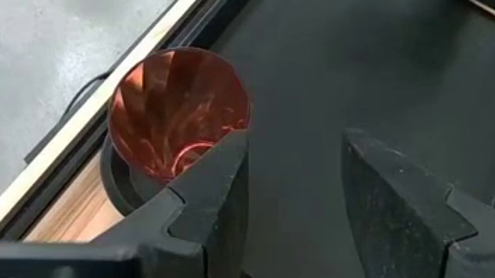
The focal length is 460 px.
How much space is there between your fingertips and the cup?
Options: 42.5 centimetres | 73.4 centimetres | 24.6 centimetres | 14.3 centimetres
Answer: 24.6 centimetres
